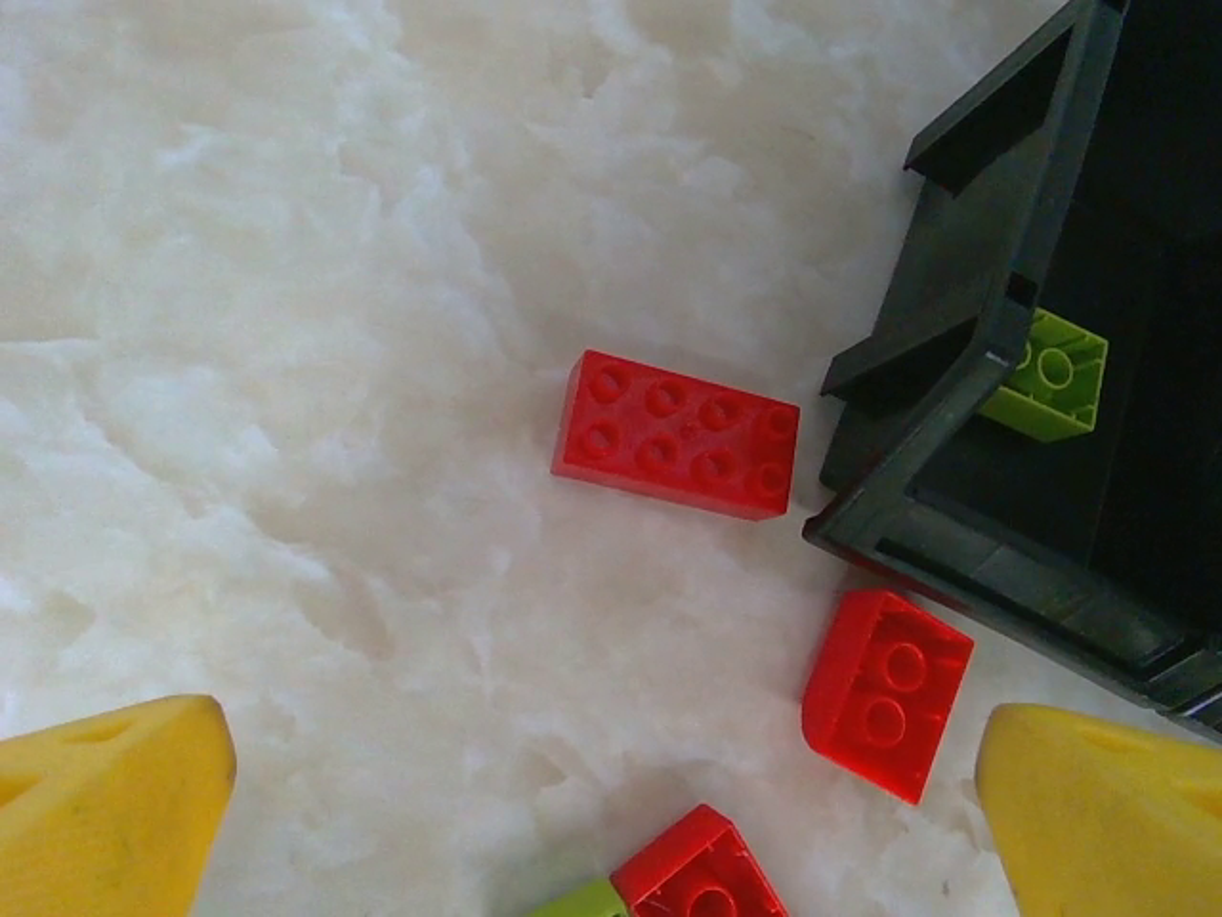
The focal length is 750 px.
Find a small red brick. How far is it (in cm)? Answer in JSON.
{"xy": [888, 690], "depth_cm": 20.3}
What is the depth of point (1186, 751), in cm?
7.6
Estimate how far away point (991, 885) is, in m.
0.221
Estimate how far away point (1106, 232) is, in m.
0.272
